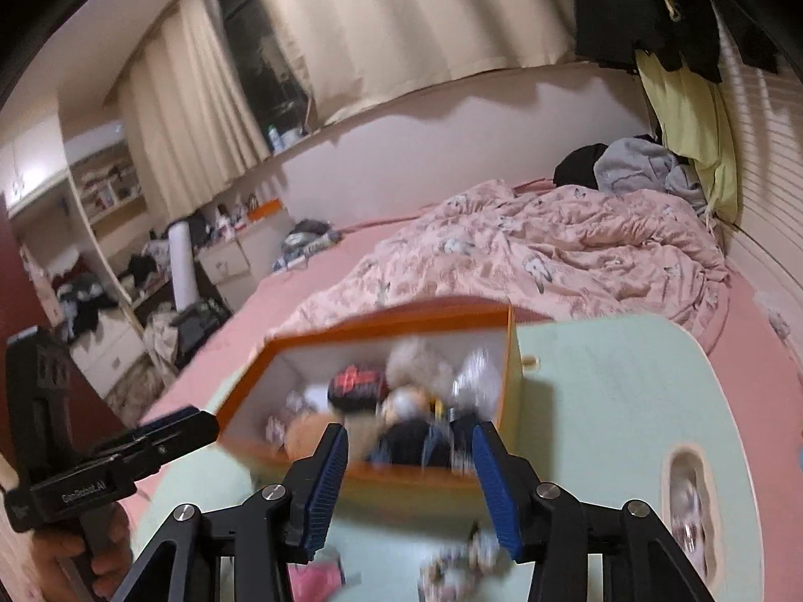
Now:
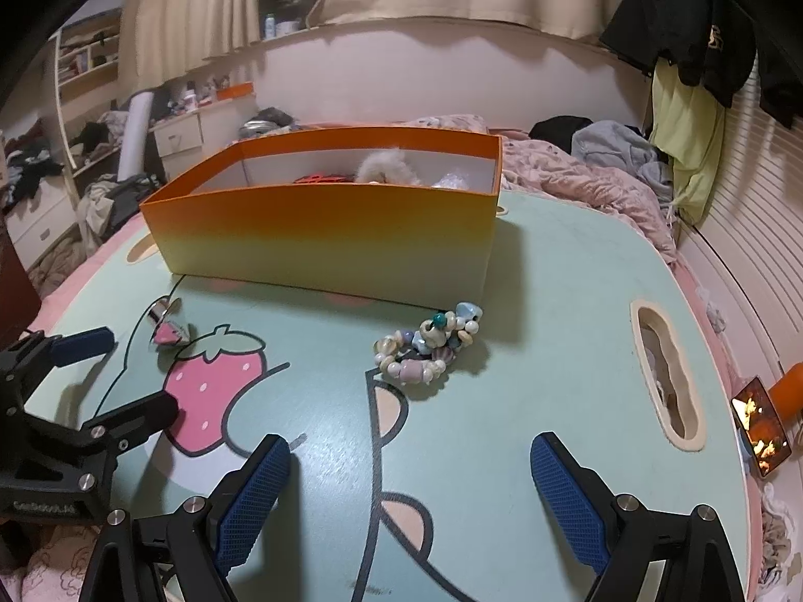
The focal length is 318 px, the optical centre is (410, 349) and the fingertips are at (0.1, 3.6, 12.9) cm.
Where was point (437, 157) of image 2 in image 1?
[454, 336]
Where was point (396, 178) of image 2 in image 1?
[420, 378]
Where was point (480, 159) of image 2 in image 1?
[494, 332]
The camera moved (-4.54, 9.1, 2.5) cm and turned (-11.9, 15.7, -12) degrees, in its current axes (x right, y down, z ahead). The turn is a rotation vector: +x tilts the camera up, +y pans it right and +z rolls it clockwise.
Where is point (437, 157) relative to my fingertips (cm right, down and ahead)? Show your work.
Match in image 1: (454, 336)
Lens distortion: too large to triangulate
Depth ≈ 21.0 cm
Right of the camera ≈ 2.1 cm
Down from the camera ≈ -14.6 cm
Offset = (right, down, depth) - fingertips = (2.1, -14.6, 21.0) - (0.1, 3.6, 12.9) = (2.0, -18.2, 8.1) cm
Between the fingers? no
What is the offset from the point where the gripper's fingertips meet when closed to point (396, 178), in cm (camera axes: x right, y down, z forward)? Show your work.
Match in image 1: (420, 378)
Lens distortion: too large to triangulate
Depth ≈ 20.5 cm
Right of the camera ≈ -1.0 cm
Down from the camera ≈ -12.3 cm
Offset = (right, down, depth) - fingertips = (-1.0, -12.3, 20.5) - (0.1, 3.6, 12.9) = (-1.1, -15.9, 7.6) cm
Between the fingers? no
